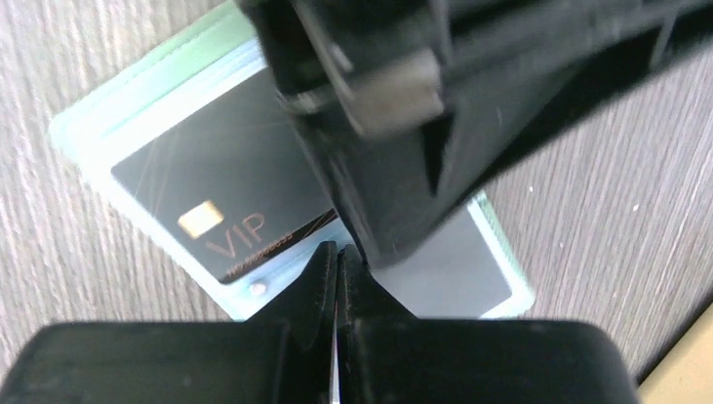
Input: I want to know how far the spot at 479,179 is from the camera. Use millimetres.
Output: 101 millimetres.
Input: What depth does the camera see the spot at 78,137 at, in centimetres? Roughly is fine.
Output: 12 centimetres.
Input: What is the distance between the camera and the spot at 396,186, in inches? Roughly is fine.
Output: 4 inches.
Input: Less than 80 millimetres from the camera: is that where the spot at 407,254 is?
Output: Nope.
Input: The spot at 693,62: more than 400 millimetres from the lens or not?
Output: Nope.
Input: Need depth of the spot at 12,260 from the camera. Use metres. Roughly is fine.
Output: 0.13 metres.
